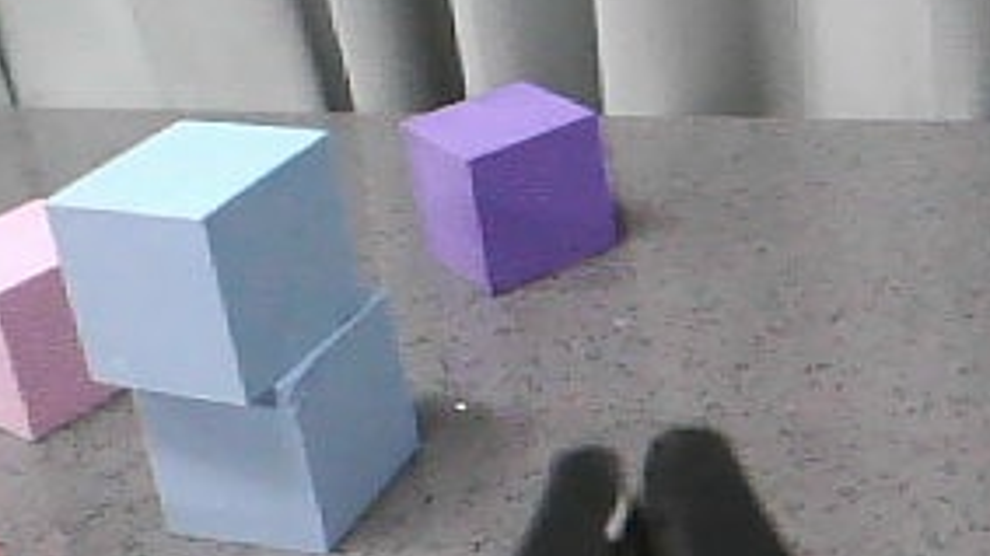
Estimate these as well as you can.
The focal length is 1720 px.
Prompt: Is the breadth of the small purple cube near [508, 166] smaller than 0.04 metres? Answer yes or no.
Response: No.

